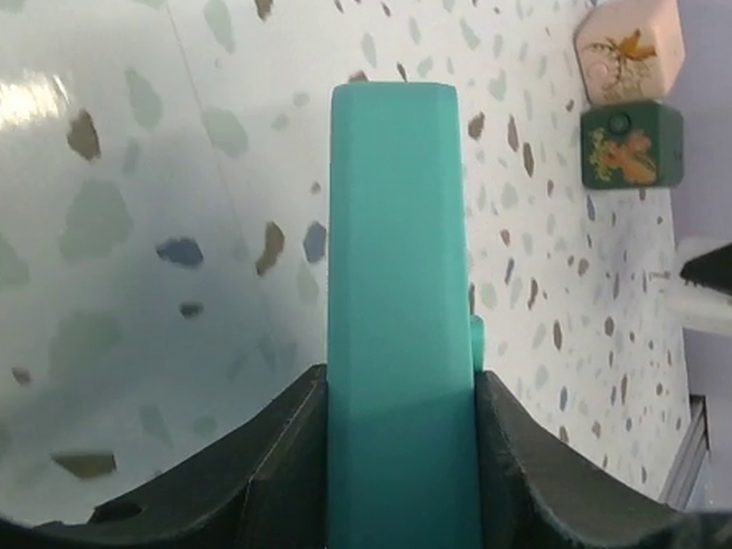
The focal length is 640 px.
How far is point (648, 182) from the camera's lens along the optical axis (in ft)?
1.340

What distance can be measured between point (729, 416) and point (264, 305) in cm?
68.6

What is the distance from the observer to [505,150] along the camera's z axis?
0.355 m

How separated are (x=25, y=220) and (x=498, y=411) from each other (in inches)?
5.11

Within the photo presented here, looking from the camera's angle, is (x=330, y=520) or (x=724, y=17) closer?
(x=330, y=520)

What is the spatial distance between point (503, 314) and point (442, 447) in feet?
0.809

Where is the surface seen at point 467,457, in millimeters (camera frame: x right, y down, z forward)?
(19, 35, 121)

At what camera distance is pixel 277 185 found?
232mm

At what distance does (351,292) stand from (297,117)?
125 mm

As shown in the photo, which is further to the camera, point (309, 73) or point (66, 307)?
point (309, 73)

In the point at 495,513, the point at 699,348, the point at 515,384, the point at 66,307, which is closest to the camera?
the point at 495,513

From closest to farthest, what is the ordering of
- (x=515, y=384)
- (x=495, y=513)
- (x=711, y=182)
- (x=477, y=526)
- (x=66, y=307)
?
(x=495, y=513) < (x=477, y=526) < (x=66, y=307) < (x=515, y=384) < (x=711, y=182)

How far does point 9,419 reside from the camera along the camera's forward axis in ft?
0.554

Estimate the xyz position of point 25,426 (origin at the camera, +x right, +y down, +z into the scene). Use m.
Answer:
(-0.085, 0.038, 0.172)

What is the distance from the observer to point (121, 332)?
0.190 m

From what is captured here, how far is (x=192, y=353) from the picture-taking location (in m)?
0.208

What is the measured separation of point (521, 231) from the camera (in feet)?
1.225

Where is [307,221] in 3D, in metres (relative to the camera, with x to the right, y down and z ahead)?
(-0.021, -0.020, 0.243)

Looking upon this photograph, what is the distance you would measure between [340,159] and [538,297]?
0.907ft

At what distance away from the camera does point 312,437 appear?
0.115 metres

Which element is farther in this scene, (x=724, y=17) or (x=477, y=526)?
(x=724, y=17)

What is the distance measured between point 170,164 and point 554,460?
0.503ft

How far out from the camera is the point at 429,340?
0.420 feet
